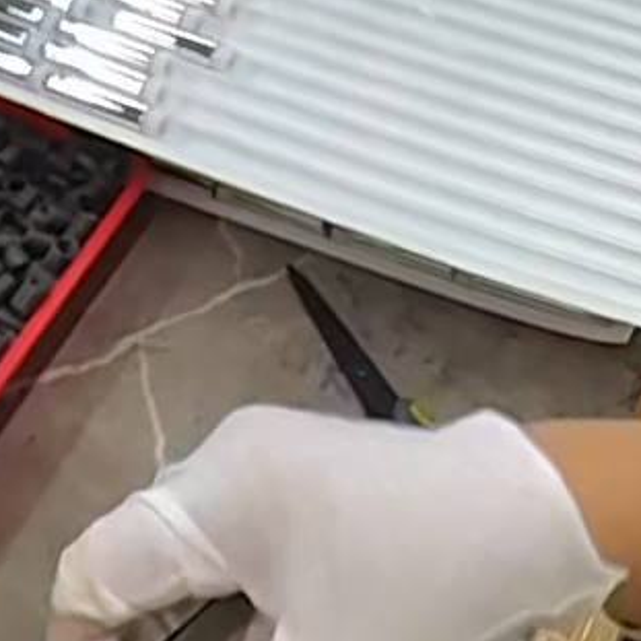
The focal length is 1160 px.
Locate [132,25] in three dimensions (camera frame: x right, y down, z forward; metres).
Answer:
(-0.090, -0.141, 0.556)

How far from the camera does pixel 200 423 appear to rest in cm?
51.6

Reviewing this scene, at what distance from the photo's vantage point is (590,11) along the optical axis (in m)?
0.547

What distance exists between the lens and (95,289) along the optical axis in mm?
553

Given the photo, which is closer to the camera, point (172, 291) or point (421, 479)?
point (421, 479)

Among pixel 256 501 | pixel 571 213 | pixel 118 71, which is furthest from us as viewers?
pixel 118 71

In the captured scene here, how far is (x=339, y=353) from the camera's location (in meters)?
0.525

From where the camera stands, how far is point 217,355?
0.532 m

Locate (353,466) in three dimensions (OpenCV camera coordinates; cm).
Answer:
(0.8, 3.3, 26.6)

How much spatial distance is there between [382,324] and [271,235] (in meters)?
0.075

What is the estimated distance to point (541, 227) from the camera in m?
0.461

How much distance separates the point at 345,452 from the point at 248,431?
2.3 cm

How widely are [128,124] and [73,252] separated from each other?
0.216 ft

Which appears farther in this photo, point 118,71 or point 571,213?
point 118,71

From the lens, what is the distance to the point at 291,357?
528mm

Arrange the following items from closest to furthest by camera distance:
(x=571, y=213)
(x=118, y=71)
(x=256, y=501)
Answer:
(x=256, y=501) < (x=571, y=213) < (x=118, y=71)

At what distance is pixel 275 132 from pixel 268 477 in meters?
0.276

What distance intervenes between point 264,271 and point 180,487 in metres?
0.302

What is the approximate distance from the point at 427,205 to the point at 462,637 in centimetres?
24.0

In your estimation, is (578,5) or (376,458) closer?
(376,458)

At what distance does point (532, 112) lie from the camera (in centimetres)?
50.9

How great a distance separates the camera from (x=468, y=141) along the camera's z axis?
499 millimetres

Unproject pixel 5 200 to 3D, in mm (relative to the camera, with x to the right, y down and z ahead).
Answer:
(-151, -58, 565)
